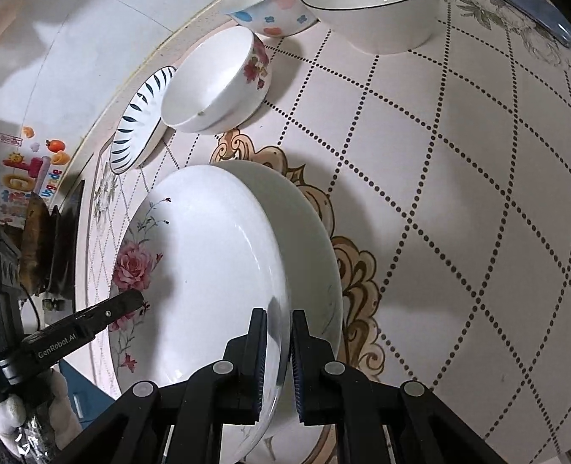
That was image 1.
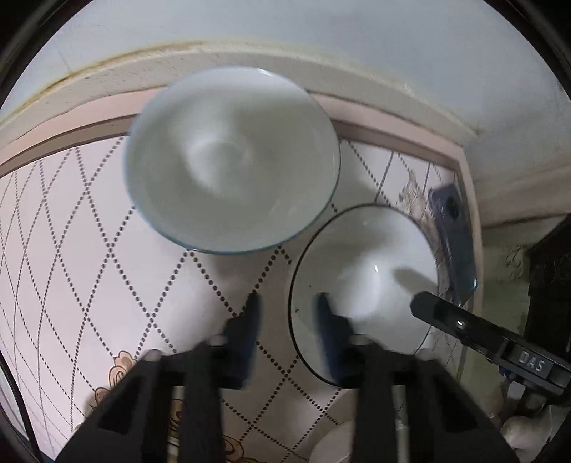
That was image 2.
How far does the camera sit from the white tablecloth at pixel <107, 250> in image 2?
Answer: 0.135 meters.
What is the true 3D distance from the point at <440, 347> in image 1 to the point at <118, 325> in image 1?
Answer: 0.230 meters.
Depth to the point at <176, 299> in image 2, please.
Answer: 0.148 meters.
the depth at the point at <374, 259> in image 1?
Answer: 0.145 meters.
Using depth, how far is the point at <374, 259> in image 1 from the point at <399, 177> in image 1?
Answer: 0.052 meters.
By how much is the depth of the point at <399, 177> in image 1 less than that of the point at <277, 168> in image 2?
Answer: 0.027 meters.
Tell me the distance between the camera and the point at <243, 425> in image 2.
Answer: 0.147 meters.
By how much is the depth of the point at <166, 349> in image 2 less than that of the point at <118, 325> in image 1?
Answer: 0.031 meters.
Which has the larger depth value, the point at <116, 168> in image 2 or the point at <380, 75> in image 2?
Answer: The point at <380, 75> in image 2.
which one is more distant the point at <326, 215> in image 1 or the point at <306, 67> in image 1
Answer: The point at <306, 67> in image 1.
